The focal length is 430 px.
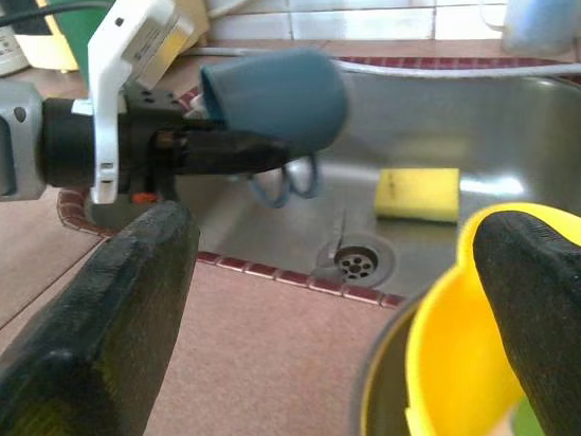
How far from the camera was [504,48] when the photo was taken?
0.437 m

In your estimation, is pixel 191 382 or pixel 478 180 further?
pixel 478 180

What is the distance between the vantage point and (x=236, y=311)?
8.65 inches

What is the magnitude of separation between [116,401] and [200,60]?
563 mm

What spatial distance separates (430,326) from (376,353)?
1.43 inches

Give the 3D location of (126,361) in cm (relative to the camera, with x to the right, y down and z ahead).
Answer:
(-2.4, 2.1, 6.4)

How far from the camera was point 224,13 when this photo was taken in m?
0.592

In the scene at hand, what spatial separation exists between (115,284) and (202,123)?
0.209m

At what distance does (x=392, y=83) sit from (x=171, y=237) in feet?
1.429

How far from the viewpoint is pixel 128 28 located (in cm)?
20.1

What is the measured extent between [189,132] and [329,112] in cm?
9.8

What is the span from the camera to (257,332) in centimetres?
20.7

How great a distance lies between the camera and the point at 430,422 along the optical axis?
0.355ft

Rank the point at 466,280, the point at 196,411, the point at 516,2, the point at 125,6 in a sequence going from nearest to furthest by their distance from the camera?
the point at 466,280, the point at 196,411, the point at 125,6, the point at 516,2

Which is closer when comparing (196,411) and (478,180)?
(196,411)

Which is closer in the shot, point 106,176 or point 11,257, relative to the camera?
point 106,176

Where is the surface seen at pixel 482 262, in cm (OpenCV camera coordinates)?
(4.4, 1.0, 9.7)

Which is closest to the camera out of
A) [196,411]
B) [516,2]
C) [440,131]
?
[196,411]

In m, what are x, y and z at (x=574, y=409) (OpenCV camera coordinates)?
(0.044, 0.030, 0.066)

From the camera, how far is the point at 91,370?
0.056 meters

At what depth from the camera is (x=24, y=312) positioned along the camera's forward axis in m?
0.243

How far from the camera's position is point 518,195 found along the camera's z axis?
46.0 cm
